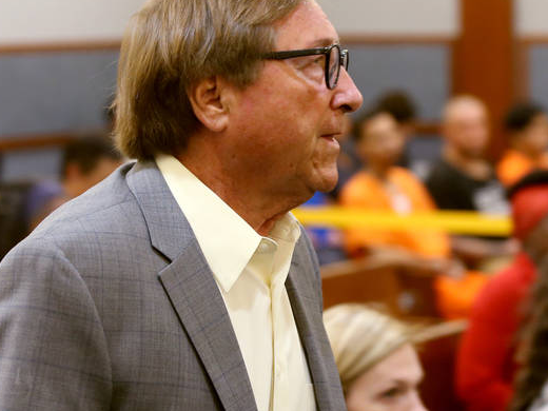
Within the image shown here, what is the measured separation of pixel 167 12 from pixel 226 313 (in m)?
0.35

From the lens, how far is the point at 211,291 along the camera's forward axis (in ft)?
9.31

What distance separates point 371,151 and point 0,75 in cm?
599

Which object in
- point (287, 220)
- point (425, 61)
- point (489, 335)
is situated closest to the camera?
point (287, 220)

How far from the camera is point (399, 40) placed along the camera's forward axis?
1912 cm

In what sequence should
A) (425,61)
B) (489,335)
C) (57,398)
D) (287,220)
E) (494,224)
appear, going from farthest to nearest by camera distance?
1. (425,61)
2. (494,224)
3. (489,335)
4. (287,220)
5. (57,398)

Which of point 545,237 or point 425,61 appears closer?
point 545,237

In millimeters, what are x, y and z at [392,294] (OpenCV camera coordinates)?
(456, 343, 9975)

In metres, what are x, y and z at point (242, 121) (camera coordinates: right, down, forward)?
(-0.03, -0.09, 2.91)

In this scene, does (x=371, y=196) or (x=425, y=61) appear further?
(x=425, y=61)

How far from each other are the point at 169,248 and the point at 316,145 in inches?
9.5

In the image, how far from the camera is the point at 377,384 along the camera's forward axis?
5078mm

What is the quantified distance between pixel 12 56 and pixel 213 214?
1489 cm

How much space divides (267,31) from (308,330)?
1.51 ft

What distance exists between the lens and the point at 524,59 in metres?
18.4

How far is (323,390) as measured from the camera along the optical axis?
3146mm

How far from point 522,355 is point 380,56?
1340cm

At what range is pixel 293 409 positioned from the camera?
10.00ft

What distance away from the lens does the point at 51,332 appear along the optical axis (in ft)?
8.58

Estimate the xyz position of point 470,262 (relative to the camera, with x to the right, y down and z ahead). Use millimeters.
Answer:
(922, 270, 12174)

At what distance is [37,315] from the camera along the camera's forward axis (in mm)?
2616

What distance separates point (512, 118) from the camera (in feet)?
49.1

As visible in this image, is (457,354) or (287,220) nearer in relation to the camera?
(287,220)
